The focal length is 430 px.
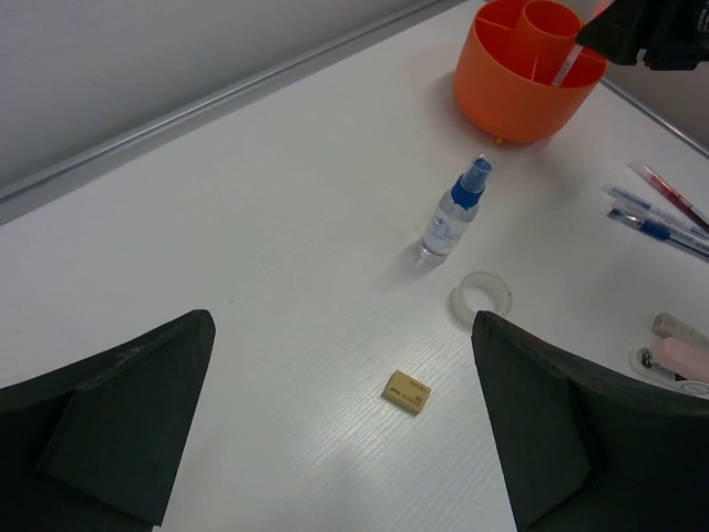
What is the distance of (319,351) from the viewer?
361mm

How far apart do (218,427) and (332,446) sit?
0.286ft

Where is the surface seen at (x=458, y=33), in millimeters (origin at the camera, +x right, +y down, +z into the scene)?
(138, -327, 591)

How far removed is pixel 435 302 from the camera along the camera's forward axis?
39.7 cm

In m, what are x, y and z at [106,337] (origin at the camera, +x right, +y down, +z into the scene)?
(-0.200, 0.053, 0.343)

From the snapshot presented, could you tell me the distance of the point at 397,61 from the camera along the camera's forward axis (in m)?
0.547

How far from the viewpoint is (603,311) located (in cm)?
41.5

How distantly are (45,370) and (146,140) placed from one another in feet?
0.818

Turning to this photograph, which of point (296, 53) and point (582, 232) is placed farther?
point (296, 53)

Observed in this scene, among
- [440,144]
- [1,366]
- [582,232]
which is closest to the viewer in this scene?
[1,366]

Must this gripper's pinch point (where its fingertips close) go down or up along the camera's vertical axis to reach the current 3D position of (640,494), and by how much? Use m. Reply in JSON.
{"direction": "down", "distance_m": 0.018}

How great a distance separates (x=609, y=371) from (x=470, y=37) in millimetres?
448

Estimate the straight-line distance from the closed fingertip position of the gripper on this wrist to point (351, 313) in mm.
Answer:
232

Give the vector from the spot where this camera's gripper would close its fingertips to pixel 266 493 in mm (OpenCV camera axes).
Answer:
(-60, 143, 159)

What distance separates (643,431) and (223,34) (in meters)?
0.534

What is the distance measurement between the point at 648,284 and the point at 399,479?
0.322m

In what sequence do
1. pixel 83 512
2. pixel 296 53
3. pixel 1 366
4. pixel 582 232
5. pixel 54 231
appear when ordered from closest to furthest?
pixel 83 512 < pixel 1 366 < pixel 54 231 < pixel 582 232 < pixel 296 53

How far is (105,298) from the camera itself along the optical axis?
357mm

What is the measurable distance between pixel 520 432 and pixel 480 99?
434 mm

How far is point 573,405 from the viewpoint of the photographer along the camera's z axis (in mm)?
82

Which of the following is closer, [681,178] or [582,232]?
[582,232]

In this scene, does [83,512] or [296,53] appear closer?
[83,512]

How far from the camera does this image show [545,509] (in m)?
0.094

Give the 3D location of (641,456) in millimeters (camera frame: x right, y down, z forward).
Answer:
(41, 27, 62)

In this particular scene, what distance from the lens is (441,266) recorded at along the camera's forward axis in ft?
1.360

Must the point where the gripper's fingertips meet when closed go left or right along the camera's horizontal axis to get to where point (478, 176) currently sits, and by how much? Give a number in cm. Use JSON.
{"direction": "right", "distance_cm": 9.3}

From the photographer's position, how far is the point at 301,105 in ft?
1.602
